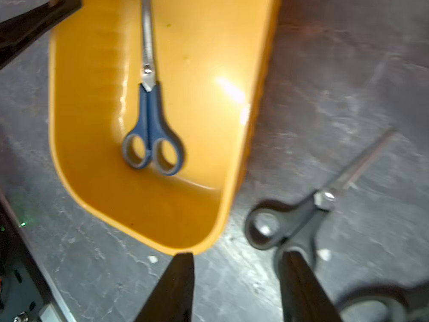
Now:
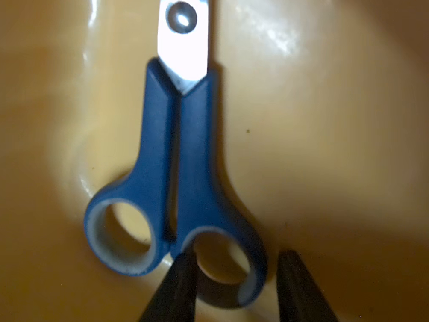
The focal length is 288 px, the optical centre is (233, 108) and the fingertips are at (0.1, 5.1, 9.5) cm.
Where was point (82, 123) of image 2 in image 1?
[124, 106]
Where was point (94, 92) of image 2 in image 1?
[126, 99]
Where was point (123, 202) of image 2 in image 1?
[135, 136]
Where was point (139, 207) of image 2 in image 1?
[140, 136]
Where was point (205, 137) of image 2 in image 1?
[157, 106]
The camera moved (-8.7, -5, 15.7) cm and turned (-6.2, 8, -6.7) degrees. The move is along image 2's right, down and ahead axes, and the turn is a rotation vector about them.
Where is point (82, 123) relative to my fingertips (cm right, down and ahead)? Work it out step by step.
Match in image 1: (124, 106)
Lens distortion: small
Corrected for the turn = (124, 106) rotated by (6.2, -8, 6.7) degrees = (77, 57)
Shift in y = 57 − 123 = -66 px
Pixels from centre = 57 − 108 = -51 px
Depth = (focal length × move down − pixels from centre × move ahead) ÷ shift = (288 × (-5) − (-51) × 15.7) ÷ (-66) = (-1440 − (-800.7)) ÷ (-66) = -639.3 ÷ (-66) = 9.7 cm
Right of the camera = (x − centre x) × depth ÷ focal length = (82 − 233) × 9.7 ÷ 288 = -5.1 cm
Down from the camera = (y − centre y) × depth ÷ focal length = (123 − 108) × 9.7 ÷ 288 = 0.5 cm
From the fingertips = (right, down, depth) − fingertips = (-5.1, 0.5, 9.7) − (0.1, 5.1, 9.5) = (-5.2, -4.6, 0.2) cm
Between the fingers? no
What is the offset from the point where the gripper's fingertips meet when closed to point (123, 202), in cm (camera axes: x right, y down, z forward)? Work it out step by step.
Match in image 1: (135, 136)
Lens distortion: small
Corrected for the turn = (135, 136) rotated by (6.2, -8, 6.7) degrees = (87, 91)
Shift in y = 91 − 202 = -111 px
Pixels from centre = 91 − 108 = -17 px
Depth = (focal length × move down − pixels from centre × move ahead) ÷ shift = (288 × (-5) − (-17) × 15.7) ÷ (-111) = (-1440 − (-266.9)) ÷ (-111) = -1173.1 ÷ (-111) = 10.6 cm
Right of the camera ≈ -4.0 cm
Down from the camera ≈ 3.2 cm
From the fingertips = (right, down, depth) − fingertips = (-4.0, 3.2, 10.6) − (0.1, 5.1, 9.5) = (-4.1, -1.9, 1.1) cm
Between the fingers? no
